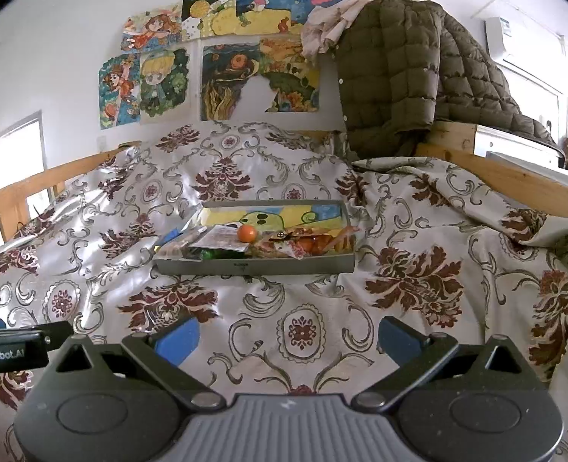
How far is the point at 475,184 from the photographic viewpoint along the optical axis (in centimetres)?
43.1

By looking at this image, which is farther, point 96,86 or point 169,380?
point 96,86

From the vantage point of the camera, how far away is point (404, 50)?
24.62 inches

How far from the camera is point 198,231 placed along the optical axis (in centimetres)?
54.3

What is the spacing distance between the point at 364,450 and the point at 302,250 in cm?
39.4

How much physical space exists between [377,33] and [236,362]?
94.5 cm

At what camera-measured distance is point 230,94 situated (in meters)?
1.14

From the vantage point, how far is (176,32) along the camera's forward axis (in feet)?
3.27

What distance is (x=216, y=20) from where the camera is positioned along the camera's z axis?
99.1cm

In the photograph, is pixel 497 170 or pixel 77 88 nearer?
pixel 497 170

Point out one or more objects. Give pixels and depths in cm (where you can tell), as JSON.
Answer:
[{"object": "small orange ball", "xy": [247, 233], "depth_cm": 48.4}, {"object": "green candy", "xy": [207, 254], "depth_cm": 44.2}, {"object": "clear packet", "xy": [225, 237]}, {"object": "flat grey metal tray", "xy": [255, 266], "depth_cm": 44.8}, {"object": "olive quilted jacket", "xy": [391, 74], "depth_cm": 69.2}]

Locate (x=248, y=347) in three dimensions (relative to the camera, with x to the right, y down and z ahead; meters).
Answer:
(-0.042, 0.135, 0.307)

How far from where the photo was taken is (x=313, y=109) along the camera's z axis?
1177 mm

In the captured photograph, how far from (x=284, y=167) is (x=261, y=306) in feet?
1.64

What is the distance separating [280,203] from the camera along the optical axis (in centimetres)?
67.6

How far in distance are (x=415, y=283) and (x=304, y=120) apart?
1.00 m

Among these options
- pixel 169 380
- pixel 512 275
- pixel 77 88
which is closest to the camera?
pixel 169 380

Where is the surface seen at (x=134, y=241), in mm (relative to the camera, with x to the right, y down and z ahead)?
(-338, 18, 570)
